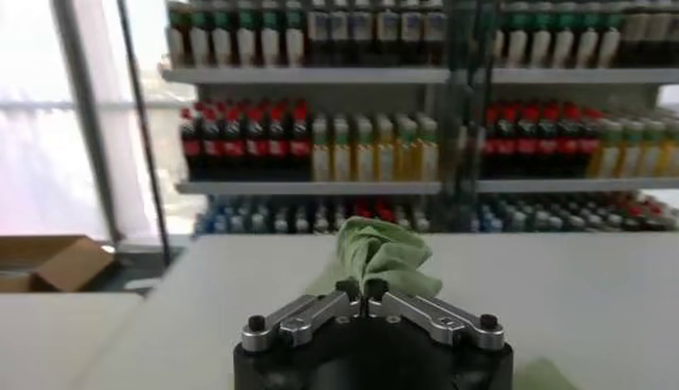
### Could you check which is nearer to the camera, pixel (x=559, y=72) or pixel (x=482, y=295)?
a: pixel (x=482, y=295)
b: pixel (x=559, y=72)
a

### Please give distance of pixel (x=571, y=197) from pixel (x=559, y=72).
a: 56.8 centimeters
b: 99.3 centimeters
a

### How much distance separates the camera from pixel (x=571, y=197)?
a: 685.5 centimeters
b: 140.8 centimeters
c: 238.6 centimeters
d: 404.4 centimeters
b

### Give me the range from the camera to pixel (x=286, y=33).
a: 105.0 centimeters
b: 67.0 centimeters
a

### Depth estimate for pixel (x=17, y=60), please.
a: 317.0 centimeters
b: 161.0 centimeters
b

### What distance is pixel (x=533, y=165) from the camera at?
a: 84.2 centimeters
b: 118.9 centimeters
b

